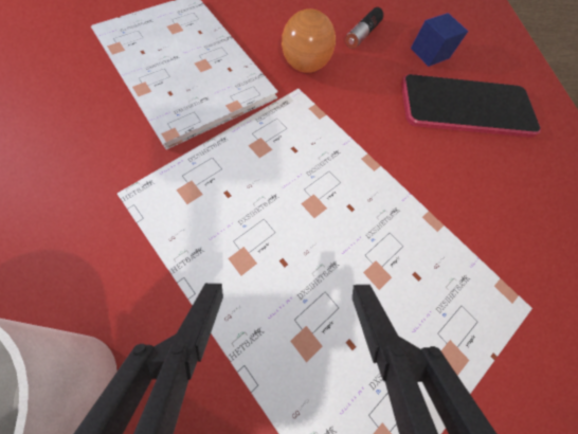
Depth order question: does the phone seen at x=468, y=106 come after the cup seen at x=44, y=383 going away from the camera? Format: JSON
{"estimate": true}
How far does the ball seen at x=308, y=40 lie from the point of view of this shot (centimetres)? Format: JSON
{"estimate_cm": 25.5}
How much depth separates the point at x=397, y=199 from the block seen at x=438, y=39 (centimetres)? Format: JSON
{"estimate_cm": 4.4}
What's the camera's distance to the book seen at x=183, y=68 (centimetres)? Format: JSON
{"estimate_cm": 27.8}
the point at x=355, y=389 or the battery seen at x=364, y=28 nearer to camera
Format: JSON
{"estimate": "point at x=355, y=389"}
closest to cam between the point at x=229, y=142 and the point at x=336, y=10? Format: JSON
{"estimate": "point at x=229, y=142"}
